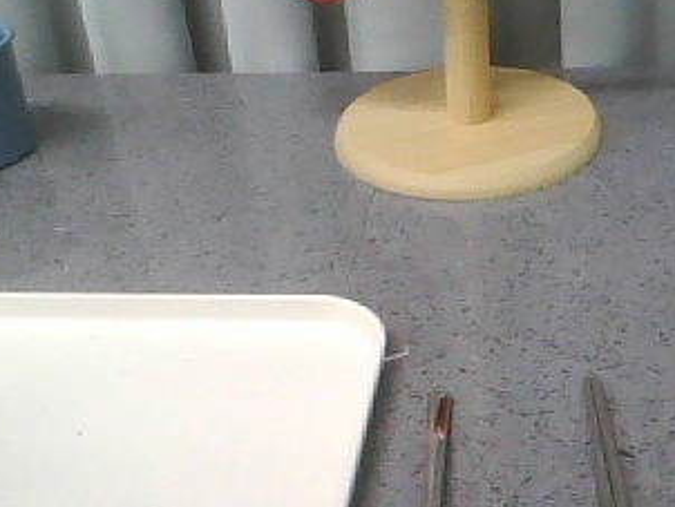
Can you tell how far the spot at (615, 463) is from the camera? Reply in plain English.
The spot at (615, 463) lies at roughly 0.381 metres from the camera.
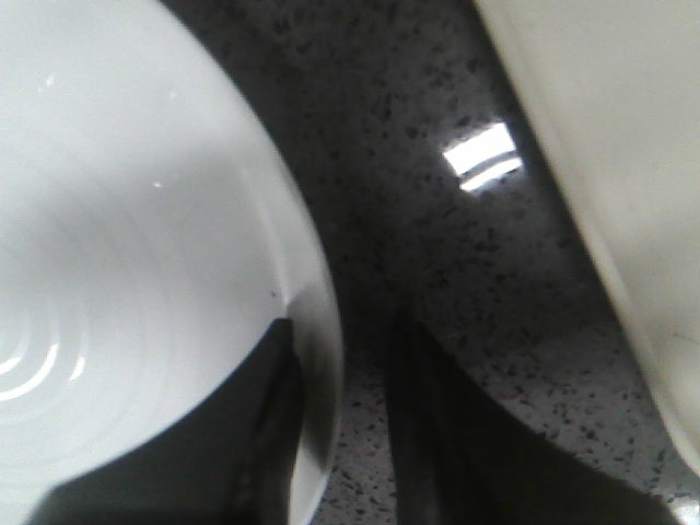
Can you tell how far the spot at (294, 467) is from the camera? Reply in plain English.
The spot at (294, 467) lies at roughly 0.115 metres from the camera.
